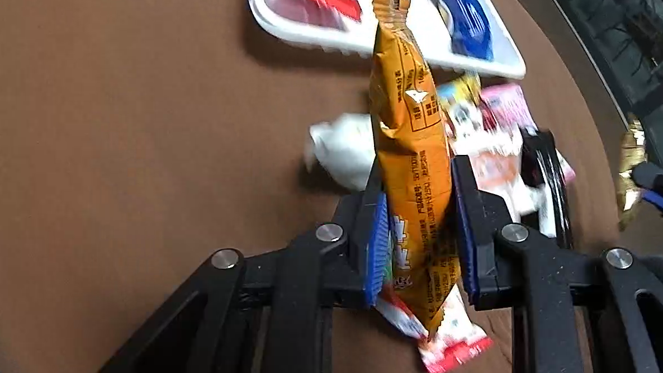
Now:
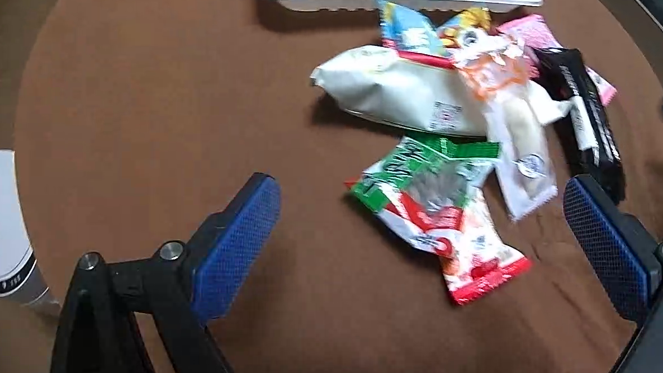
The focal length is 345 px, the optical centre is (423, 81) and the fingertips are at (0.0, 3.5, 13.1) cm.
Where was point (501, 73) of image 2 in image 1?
[495, 169]
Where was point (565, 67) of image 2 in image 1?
[540, 153]
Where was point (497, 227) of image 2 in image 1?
[467, 309]
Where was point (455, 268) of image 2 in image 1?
[429, 344]
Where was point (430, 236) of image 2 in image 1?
[414, 321]
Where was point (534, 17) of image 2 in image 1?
[513, 87]
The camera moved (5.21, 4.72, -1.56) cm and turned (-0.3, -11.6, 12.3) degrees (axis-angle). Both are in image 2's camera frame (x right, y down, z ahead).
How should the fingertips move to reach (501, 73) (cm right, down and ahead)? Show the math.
Match in image 1: (495, 169)
Lens distortion: small
Corrected for the turn = (495, 169) rotated by (0.3, 11.6, -12.3) degrees = (590, 147)
Shift in x = 590 - 501 = 89 px
Pixels from centre = 590 - 423 = 167 px
Depth = (focal length · move right - pixels from centre · move ahead) / shift = (345 · 5.21 - 167 · (-1.56)) / 89 = (1797.45 - (-260.52)) / 89 = 2057.97 / 89 = 23.1 cm
Right of the camera = (x - centre x) · depth / focal length = (501 - 423) · 23.1 / 345 = 5.2 cm
Down from the camera = (y - centre y) · depth / focal length = (73 - 81) · 23.1 / 345 = -0.5 cm
Offset = (right, down, depth) - fingertips = (5.2, -0.5, 23.1) - (0.0, 3.5, 13.1) = (5.2, -4.0, 10.0) cm
Would closing now pinch that exact spot? no
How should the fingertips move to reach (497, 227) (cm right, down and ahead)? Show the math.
Match in image 1: (467, 309)
Lens distortion: too large to triangulate
Depth ≈ 20.0 cm
Right of the camera ≈ 4.7 cm
Down from the camera ≈ 9.2 cm
Offset = (right, down, depth) - fingertips = (4.7, 9.2, 20.0) - (0.0, 3.5, 13.1) = (4.7, 5.7, 6.9) cm
Would closing now pinch that exact spot? no
